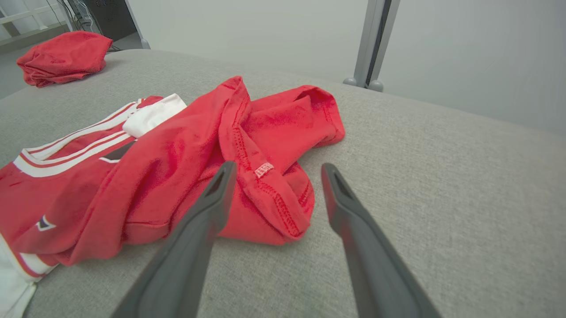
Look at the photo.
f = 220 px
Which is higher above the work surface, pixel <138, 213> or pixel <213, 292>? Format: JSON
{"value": "pixel <138, 213>"}

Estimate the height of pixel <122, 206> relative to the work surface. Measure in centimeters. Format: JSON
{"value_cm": 5.2}

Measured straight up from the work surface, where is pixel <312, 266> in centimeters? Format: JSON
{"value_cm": 0.0}

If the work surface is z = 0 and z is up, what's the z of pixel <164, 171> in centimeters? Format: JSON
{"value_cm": 5.9}

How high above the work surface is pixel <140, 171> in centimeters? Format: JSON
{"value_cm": 6.6}

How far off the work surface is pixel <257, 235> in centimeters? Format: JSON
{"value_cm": 2.2}

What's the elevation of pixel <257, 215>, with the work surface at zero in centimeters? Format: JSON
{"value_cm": 3.3}

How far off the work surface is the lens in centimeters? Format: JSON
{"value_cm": 15.6}

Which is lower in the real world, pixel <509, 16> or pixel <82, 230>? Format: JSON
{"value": "pixel <82, 230>"}

